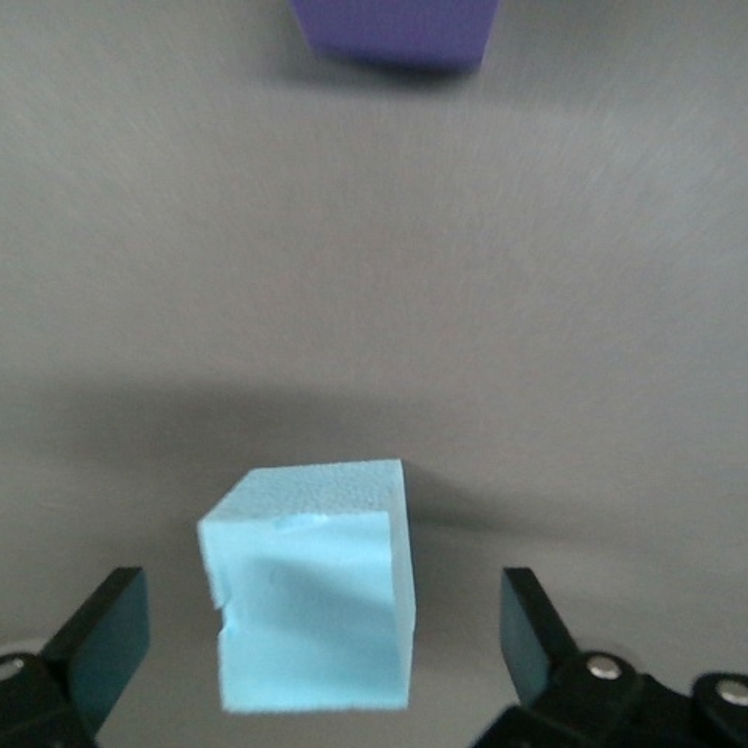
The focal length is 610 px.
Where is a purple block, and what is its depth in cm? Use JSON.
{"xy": [443, 35], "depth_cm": 19.0}
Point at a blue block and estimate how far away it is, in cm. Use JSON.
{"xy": [304, 544], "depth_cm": 16.0}
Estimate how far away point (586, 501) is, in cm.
22.0
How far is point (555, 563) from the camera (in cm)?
22.4
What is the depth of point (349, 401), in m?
0.224
